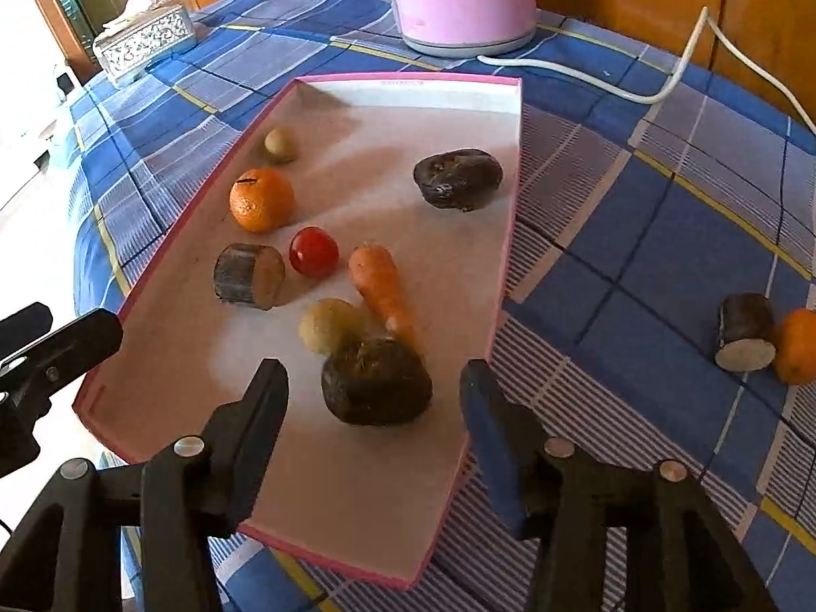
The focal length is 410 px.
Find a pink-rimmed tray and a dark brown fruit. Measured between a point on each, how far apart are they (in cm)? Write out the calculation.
Pink-rimmed tray: pixel (354, 500), depth ≈ 14.5 cm
Dark brown fruit: pixel (376, 380), depth ≈ 15.2 cm
Gap across the image ≈ 5.2 cm
Depth gap = 15.2 - 14.5 = 0.7 cm
Total distance = √(gap across the image² + depth gap²) = √(5.2² + 0.7²) = 5.2 cm
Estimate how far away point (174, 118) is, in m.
0.407
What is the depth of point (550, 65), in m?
0.298
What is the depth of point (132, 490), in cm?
6.3
